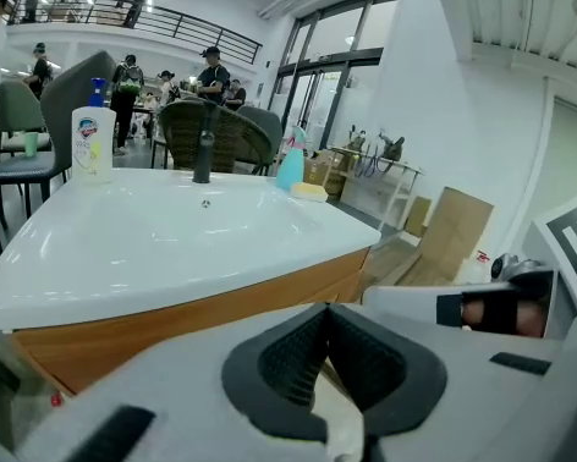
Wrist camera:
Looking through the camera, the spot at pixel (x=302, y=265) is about 0.263 metres away.
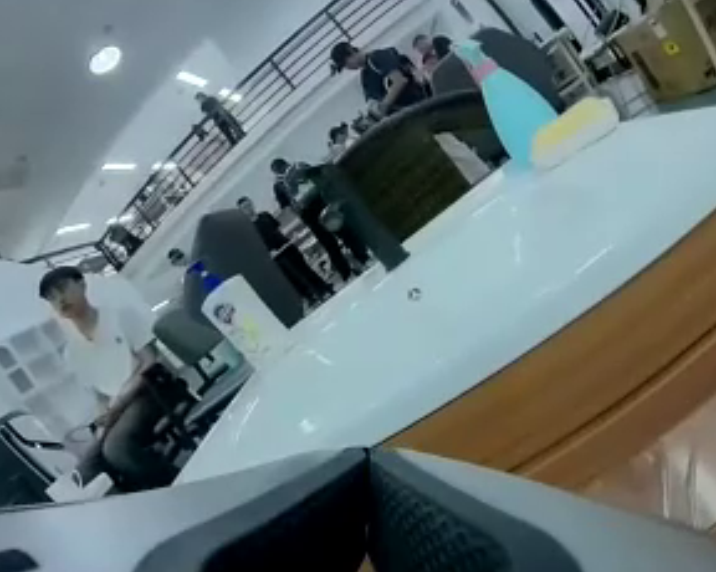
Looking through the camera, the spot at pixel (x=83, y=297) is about 1.496 metres away.
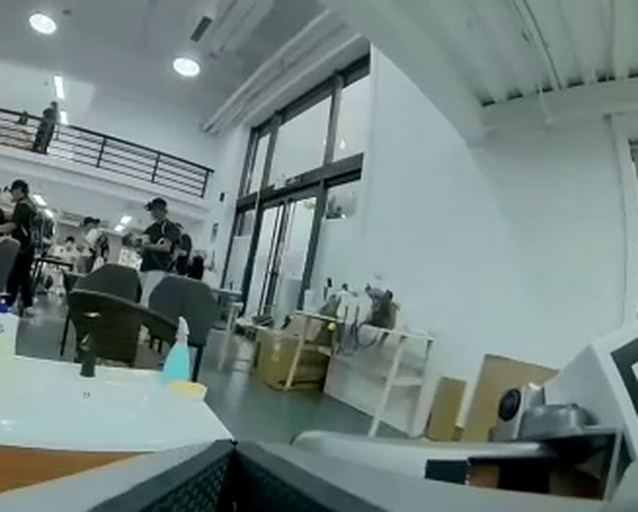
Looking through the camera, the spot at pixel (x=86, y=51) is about 4.205 metres away.
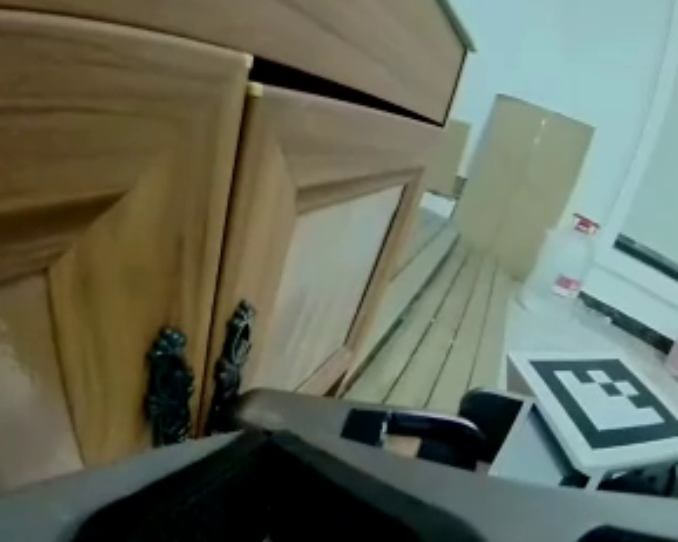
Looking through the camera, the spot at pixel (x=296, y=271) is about 0.178 metres away.
